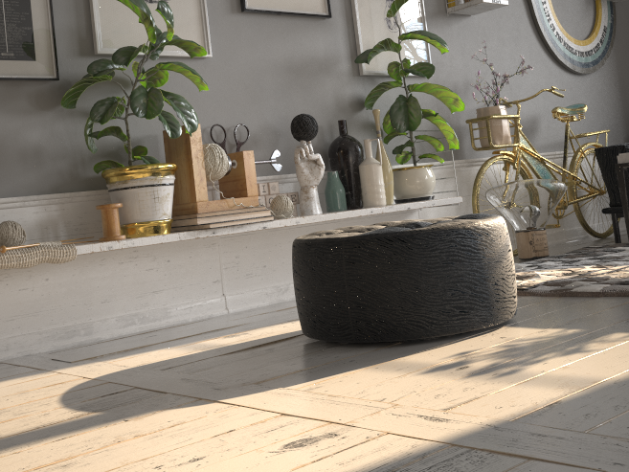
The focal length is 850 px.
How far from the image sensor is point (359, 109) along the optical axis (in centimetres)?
448

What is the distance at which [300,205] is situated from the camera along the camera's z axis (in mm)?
3970

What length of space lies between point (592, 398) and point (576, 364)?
33cm

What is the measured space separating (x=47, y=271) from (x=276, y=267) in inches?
45.1

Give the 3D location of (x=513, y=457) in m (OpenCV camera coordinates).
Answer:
(0.33, 0.36, 1.46)

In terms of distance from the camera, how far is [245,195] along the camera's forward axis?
11.9 ft

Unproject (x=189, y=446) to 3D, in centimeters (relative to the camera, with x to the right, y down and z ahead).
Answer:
(-25, 41, 173)

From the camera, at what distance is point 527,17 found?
5.58 m

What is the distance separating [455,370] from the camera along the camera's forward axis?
7.06 feet

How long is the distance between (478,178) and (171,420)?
125 inches

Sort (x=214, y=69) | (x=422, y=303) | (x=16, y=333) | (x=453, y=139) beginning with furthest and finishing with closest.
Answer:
(x=453, y=139)
(x=214, y=69)
(x=16, y=333)
(x=422, y=303)

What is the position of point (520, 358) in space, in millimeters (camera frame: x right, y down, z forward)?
(520, 306, 2214)

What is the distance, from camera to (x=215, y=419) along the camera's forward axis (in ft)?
6.30

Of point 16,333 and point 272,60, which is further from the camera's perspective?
point 272,60

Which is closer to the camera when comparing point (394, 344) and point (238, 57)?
point (394, 344)

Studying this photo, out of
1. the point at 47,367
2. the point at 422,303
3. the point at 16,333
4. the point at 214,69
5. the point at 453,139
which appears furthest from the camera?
the point at 453,139

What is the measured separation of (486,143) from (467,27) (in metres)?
0.78

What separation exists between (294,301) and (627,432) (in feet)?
8.47

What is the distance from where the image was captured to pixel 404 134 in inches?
175

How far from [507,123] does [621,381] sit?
10.6ft

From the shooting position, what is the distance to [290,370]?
2.36 metres

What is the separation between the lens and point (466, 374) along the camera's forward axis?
210cm
